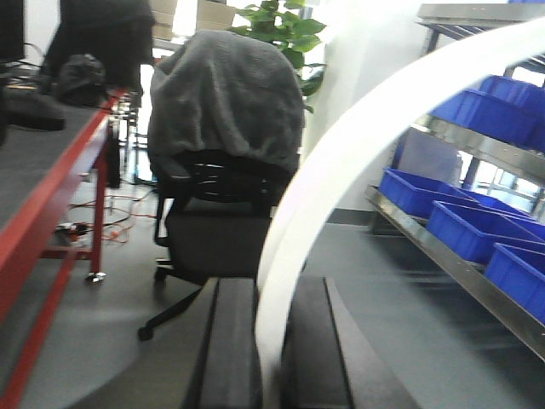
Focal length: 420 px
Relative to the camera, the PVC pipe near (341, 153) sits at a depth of 0.08 meters.
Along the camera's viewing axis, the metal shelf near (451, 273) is 1.90 meters out.
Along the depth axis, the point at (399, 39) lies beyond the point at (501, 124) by 0.46 meters.
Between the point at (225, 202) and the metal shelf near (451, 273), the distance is 1.06 meters.
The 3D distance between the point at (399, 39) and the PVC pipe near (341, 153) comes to 2.61 meters.
